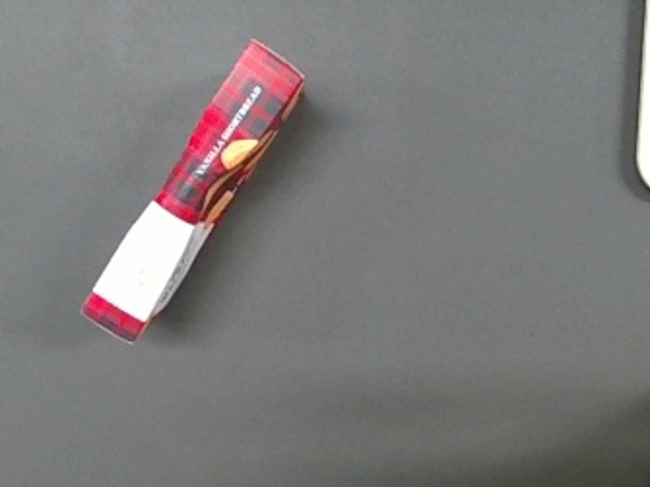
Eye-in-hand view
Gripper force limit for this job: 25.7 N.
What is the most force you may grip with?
25.7 N

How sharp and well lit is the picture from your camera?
The image is a little soft and grainy, with dim but even lighting and gentle shadows.

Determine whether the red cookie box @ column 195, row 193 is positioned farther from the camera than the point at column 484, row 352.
No

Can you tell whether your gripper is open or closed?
No, the gripper's fingers can't be clearly seen in this view.

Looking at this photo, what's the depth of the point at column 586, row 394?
Approximately 62.0cm.

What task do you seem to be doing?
Possibly picking up a shortbread package

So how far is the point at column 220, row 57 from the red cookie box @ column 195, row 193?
It's about 14.6cm.

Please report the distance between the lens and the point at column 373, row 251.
59.9cm or so.

